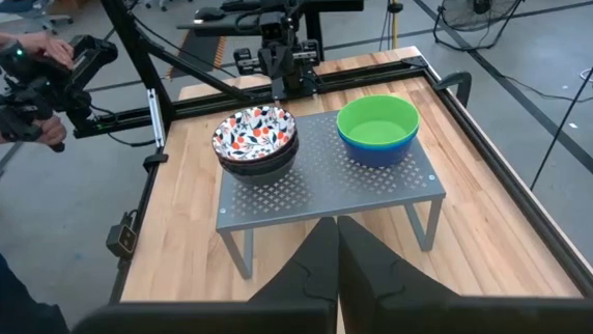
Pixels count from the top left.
Q1. How far is it from the spot at pixel (442, 20) over to the spot at pixel (402, 124)? (in cm)
A1. Roughly 286.8 cm

Q2. checking depth order, the spot at pixel (222, 160) or the spot at pixel (431, 76) nearer the camera?
A2. The spot at pixel (222, 160)

Q3. how far away is the spot at pixel (11, 168) from the spot at pixel (212, 152)
(in cm)
A3. Roughly 231.5 cm

Q4. Between the spot at pixel (212, 152) and the spot at pixel (402, 124), which is at greater depth?
A4. The spot at pixel (212, 152)

Q5. Camera distance of the spot at pixel (11, 168)? (in cm)
A5. Roughly 233.7 cm

Q6. From where this photo was taken, how far away is the spot at pixel (207, 158)? (in cm)
A6. Roughly 81.3 cm

